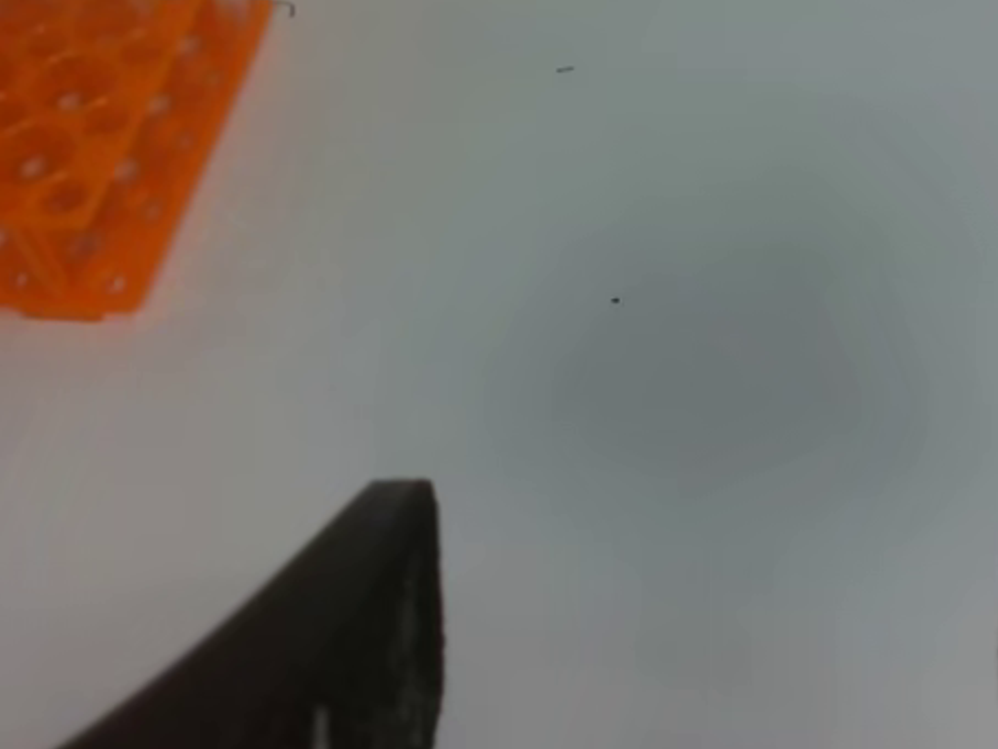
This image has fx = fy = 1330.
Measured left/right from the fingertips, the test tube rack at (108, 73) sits 0.19 meters left.
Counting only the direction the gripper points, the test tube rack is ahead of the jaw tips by 0.35 meters.
